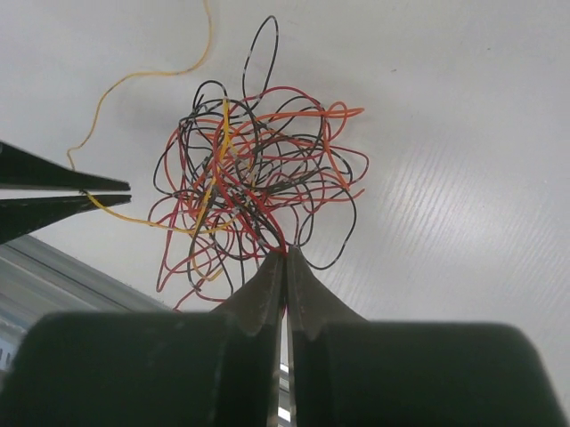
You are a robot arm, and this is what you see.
Which of pixel (466, 355) or pixel (276, 273) is the shorter distance from the camera? Answer: Pixel (466, 355) and pixel (276, 273) differ in depth, and the closer of them is pixel (466, 355).
What is the distance between the camera and pixel (550, 66)? Answer: The image puts pixel (550, 66) at a depth of 23.2 centimeters.
Which one is more distant from the lens: pixel (254, 26) or pixel (166, 234)? Answer: Of pixel (254, 26) and pixel (166, 234), the one with the larger depth is pixel (166, 234).
Looking at this photo, what's the depth of pixel (324, 174)? Answer: The camera's distance to pixel (324, 174) comes out to 27.5 centimeters.
